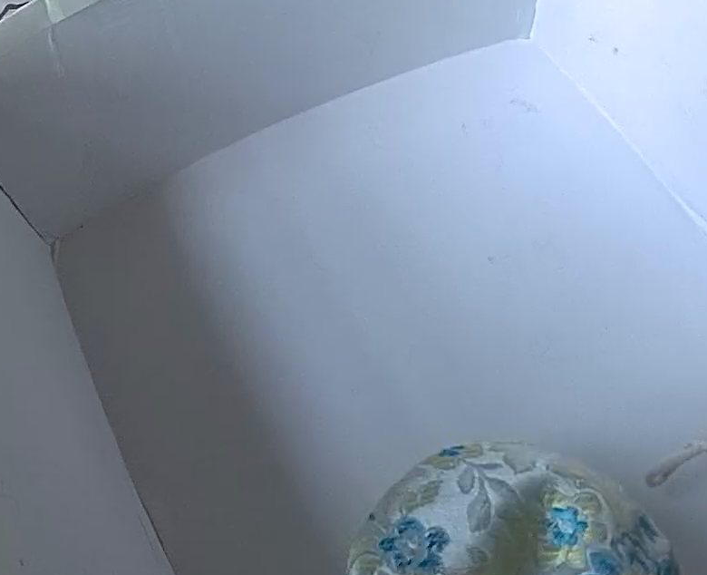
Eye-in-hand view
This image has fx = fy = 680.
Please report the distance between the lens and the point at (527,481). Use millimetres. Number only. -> 142
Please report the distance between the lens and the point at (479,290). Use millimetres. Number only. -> 265
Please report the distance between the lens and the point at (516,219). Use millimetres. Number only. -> 281
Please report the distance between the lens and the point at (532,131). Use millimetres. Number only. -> 306
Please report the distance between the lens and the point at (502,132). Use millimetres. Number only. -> 306
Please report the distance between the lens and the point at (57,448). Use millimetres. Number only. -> 186
